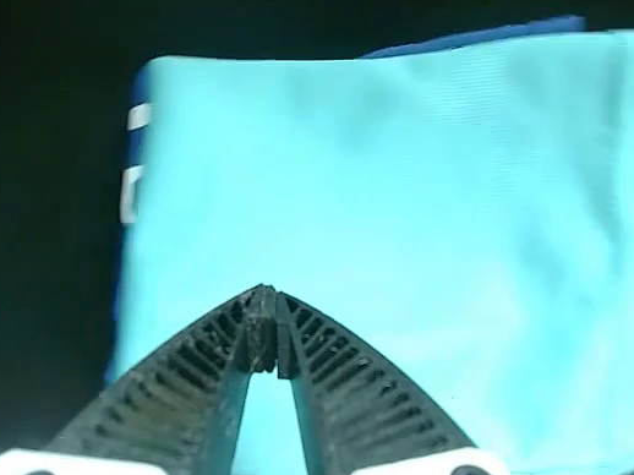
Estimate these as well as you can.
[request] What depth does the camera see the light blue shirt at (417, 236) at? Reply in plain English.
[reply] The light blue shirt at (417, 236) sits 24.6 centimetres from the camera.
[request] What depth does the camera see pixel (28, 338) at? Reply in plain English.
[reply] Pixel (28, 338) sits 24.4 centimetres from the camera.
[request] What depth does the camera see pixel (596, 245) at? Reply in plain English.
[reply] Pixel (596, 245) sits 25.3 centimetres from the camera.
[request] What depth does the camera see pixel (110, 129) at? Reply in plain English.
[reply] Pixel (110, 129) sits 26.0 centimetres from the camera.
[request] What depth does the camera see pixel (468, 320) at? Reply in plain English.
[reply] Pixel (468, 320) sits 24.5 centimetres from the camera.
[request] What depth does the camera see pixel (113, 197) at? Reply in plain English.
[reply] Pixel (113, 197) sits 25.6 centimetres from the camera.
